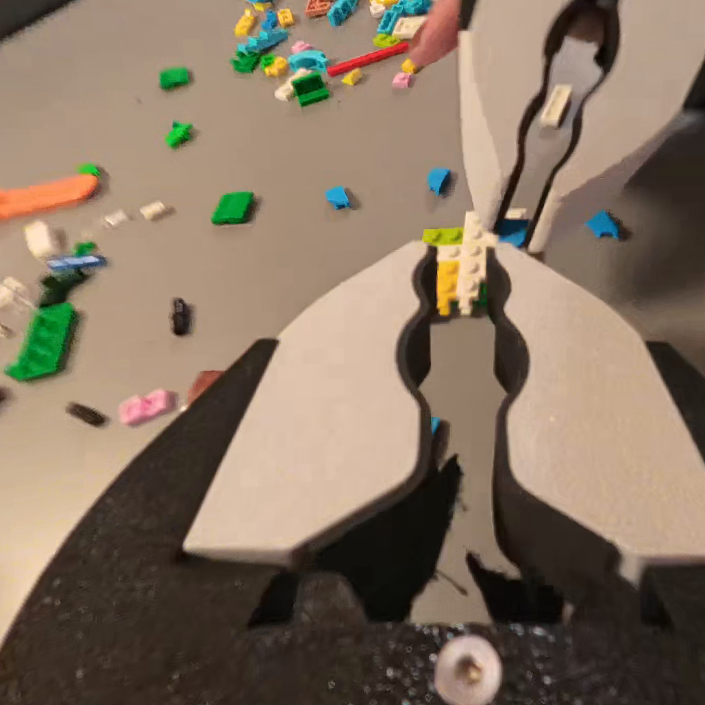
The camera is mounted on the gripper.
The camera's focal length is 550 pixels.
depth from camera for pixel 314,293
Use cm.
Roughly 22.5 centimeters.

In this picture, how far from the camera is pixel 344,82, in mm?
I'd say 291 millimeters.

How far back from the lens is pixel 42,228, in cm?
29.0 centimeters.

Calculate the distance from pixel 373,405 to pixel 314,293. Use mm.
Around 145 millimeters.

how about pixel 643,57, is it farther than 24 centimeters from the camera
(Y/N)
N

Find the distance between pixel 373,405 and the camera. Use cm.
8.5 centimeters from the camera.

